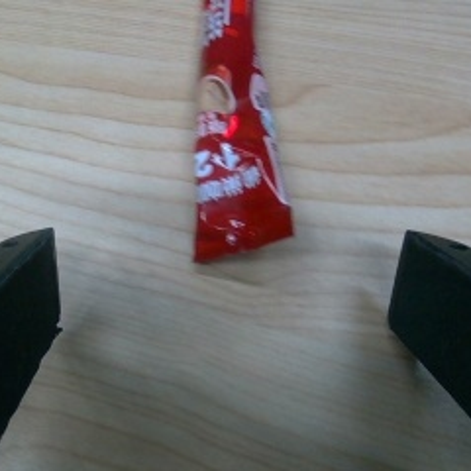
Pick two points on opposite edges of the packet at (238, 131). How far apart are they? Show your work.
Actual size: about 2.2 cm
Opposite edges: (197, 131), (275, 131)
Apparent size = 275 - 197 = 78 px
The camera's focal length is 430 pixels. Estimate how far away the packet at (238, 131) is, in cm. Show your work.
Distance = focal length * actual size / apparent size = 430 * 2.2 / 78 = 12.1 cm
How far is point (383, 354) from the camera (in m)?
0.098
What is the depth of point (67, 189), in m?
0.125
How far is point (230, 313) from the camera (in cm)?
10.5
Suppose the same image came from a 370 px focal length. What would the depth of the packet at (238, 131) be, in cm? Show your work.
Distance = focal length * actual size / apparent size = 370 * 2.2 / 78 = 10.4 cm
